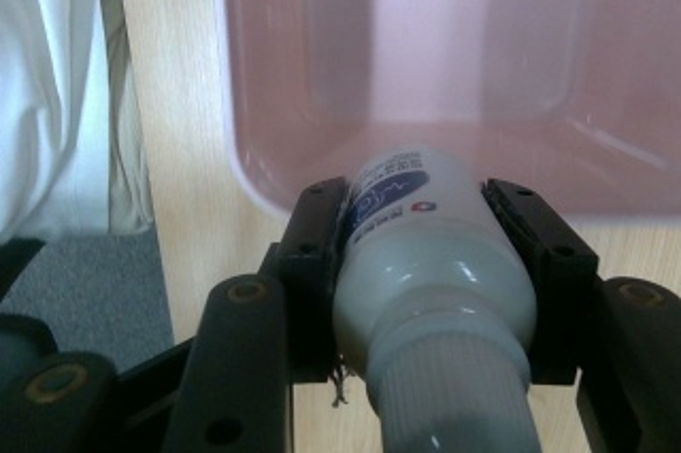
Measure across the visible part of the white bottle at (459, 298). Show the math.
True size ≈ 3.1 cm
Endpoints: (334, 300), (532, 297)
Size in pixels = √((532 − 334)² + (300 − 297)²) = 198 px
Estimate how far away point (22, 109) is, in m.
0.25
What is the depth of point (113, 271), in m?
0.99
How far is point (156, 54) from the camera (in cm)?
24.1
